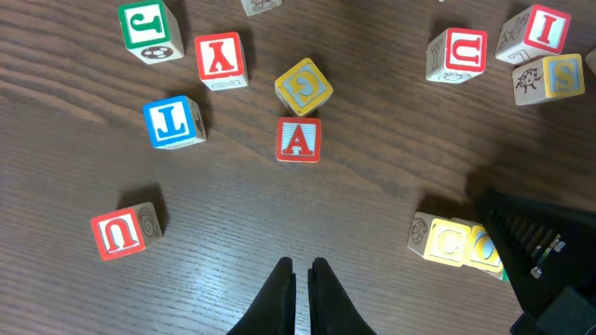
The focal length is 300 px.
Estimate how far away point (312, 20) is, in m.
0.24
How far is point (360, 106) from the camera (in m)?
0.24
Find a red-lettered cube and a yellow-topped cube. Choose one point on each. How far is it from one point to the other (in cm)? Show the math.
Red-lettered cube: pixel (220, 51), depth ≈ 20.3 cm
Yellow-topped cube: pixel (303, 87), depth ≈ 20.7 cm
Difference across the image ≈ 6.0 cm
Depth difference = 20.7 − 20.3 = 0.4 cm
Total distance = √(difference across the image² + depth difference²) = √(6.0² + 0.4²) = 6.0 cm
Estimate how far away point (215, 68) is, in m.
0.20
